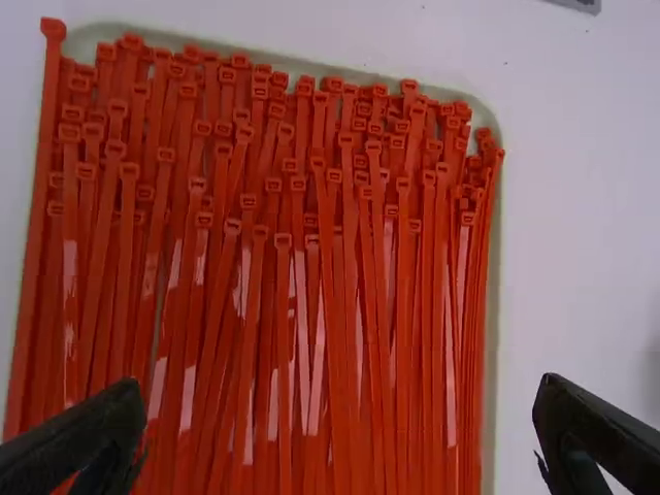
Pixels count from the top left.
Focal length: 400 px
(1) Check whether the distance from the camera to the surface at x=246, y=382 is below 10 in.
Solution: yes
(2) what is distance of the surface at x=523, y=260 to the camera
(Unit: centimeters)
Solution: 27.6 cm
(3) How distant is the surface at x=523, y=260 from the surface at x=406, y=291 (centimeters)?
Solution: 9.7 cm
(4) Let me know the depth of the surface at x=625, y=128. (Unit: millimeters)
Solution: 313 mm
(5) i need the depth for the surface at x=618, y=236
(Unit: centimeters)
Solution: 30.3 cm
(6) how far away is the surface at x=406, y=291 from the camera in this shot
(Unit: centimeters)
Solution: 23.7 cm
